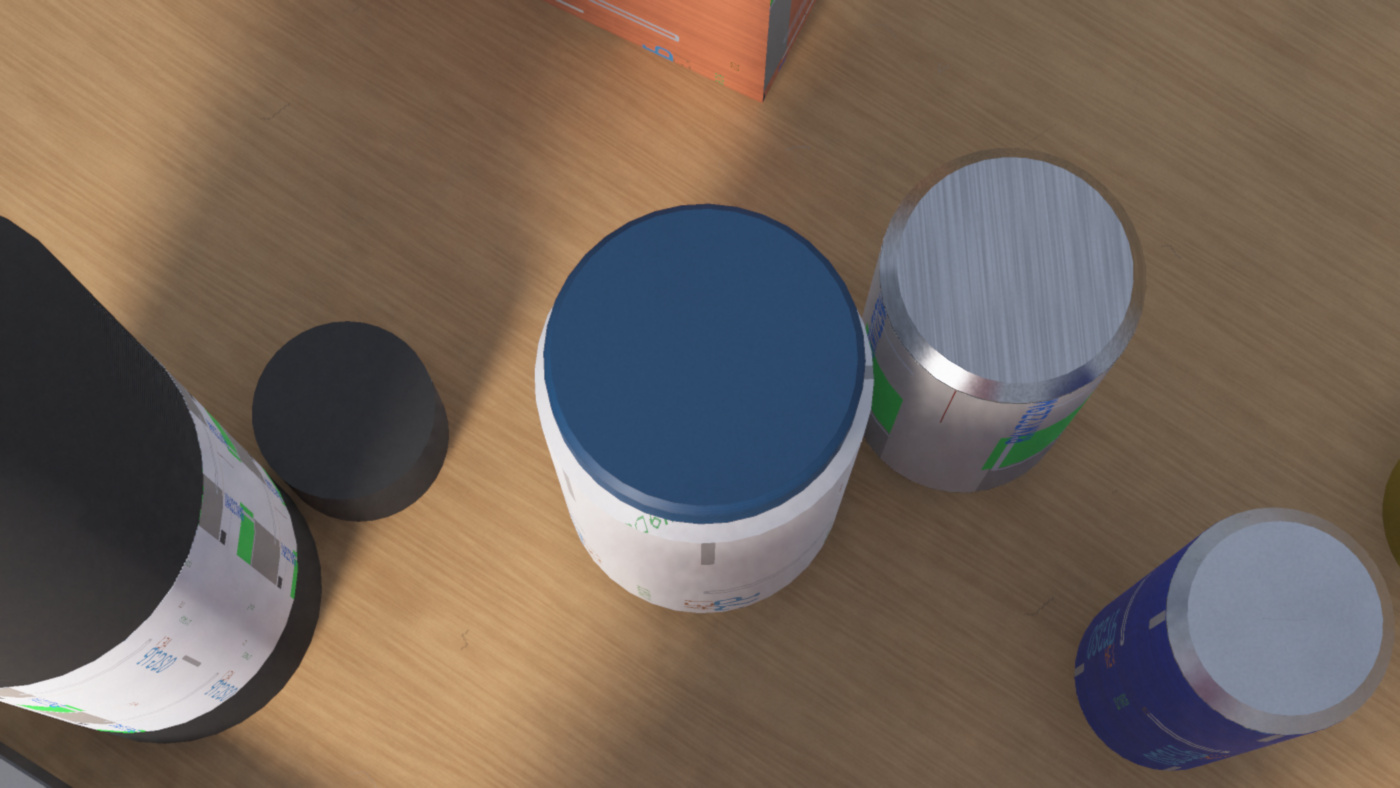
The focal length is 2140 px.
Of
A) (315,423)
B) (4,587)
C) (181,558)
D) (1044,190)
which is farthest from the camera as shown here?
(315,423)

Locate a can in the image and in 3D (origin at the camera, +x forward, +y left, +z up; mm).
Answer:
[996, 315], at (523, -72, 19)

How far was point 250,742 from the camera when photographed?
2.031ft

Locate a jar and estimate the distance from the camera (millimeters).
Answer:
(703,403), 493 millimeters

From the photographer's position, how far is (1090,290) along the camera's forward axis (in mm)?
524

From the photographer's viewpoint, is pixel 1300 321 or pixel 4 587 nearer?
pixel 4 587

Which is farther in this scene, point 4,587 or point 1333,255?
point 1333,255

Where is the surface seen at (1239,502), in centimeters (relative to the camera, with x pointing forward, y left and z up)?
(63.6, -16.0, -3.2)

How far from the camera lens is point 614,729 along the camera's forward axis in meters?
0.62

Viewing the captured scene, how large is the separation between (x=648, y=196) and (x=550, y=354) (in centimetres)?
17.2

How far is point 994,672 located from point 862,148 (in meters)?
0.17

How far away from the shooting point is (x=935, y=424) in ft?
1.84

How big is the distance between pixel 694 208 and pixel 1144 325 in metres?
0.20

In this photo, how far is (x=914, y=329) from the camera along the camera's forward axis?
52.2cm

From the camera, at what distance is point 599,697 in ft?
2.04

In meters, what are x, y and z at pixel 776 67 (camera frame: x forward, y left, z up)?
(0.658, -0.024, 0.100)

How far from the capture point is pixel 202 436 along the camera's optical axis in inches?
19.19

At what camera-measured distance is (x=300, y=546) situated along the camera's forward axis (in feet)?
1.97

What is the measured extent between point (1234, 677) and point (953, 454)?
0.12 m
